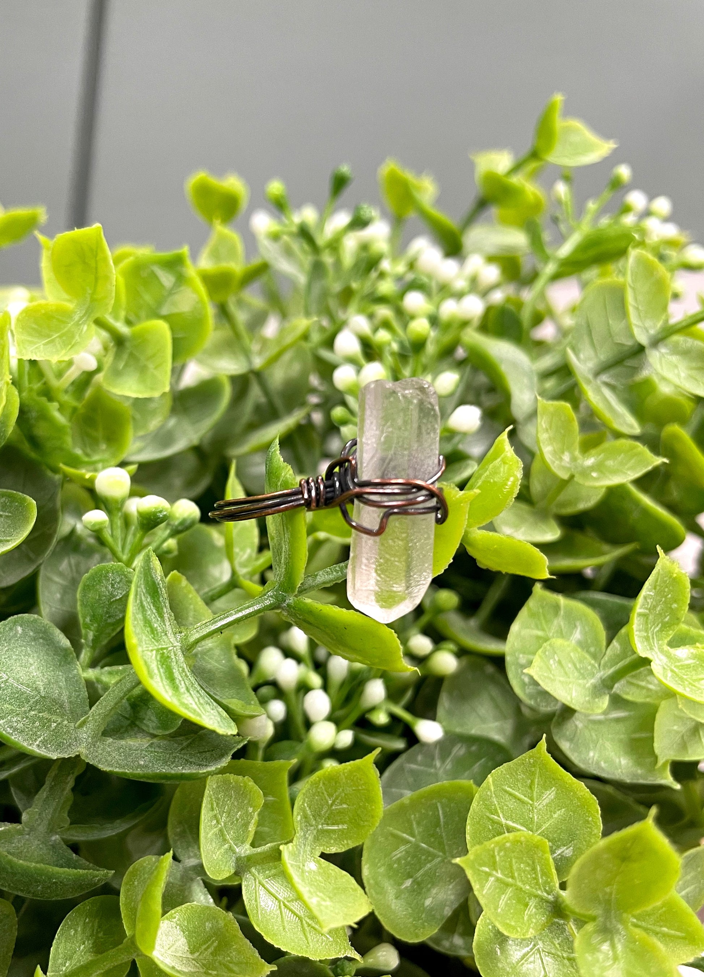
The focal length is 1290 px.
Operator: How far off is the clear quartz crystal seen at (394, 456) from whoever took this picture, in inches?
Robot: 5.5 in
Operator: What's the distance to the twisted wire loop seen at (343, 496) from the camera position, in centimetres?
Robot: 13.7 cm
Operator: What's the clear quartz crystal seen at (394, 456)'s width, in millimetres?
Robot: 8 mm
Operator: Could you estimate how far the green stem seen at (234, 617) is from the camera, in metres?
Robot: 0.138 m
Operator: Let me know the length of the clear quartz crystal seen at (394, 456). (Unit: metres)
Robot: 0.026 m
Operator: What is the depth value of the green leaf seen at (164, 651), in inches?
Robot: 5.2 in
